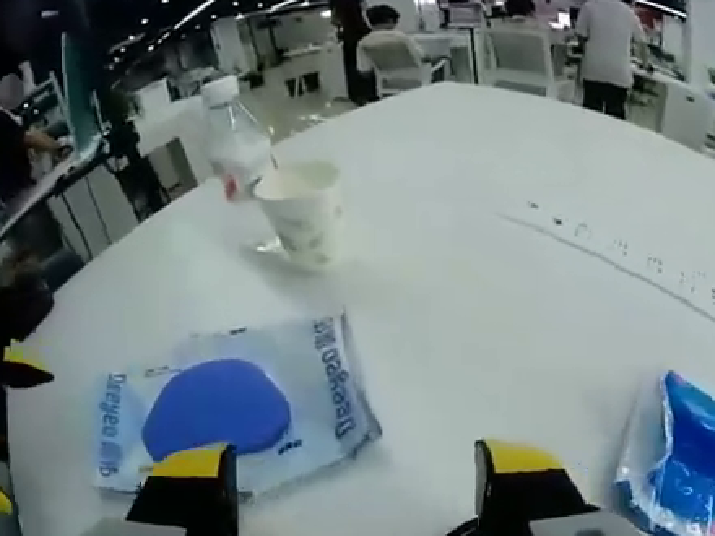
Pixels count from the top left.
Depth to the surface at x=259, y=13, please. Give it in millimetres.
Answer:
4078 mm
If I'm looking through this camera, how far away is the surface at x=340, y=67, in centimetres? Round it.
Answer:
367 cm
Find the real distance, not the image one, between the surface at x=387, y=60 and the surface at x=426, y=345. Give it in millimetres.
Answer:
2617 mm
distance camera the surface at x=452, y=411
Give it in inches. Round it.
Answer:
7 in
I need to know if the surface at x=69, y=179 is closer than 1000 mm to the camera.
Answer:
yes
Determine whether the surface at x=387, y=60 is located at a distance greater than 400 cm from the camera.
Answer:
no
